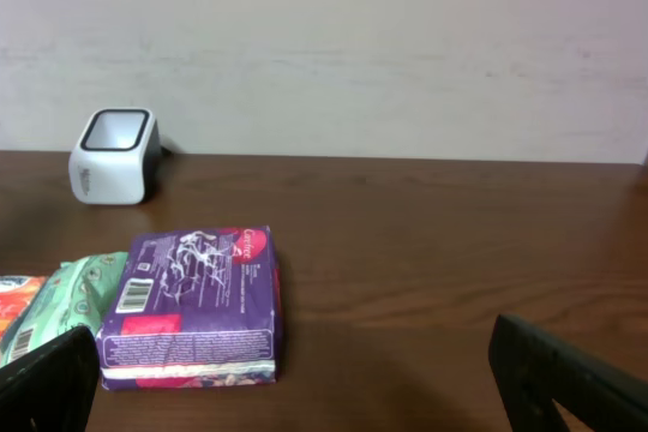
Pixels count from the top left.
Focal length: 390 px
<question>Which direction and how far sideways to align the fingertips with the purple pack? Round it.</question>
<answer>6cm left</answer>
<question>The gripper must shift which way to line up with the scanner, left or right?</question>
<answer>Left</answer>
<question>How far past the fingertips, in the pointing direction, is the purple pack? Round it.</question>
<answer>14cm</answer>
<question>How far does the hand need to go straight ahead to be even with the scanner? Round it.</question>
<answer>39cm</answer>
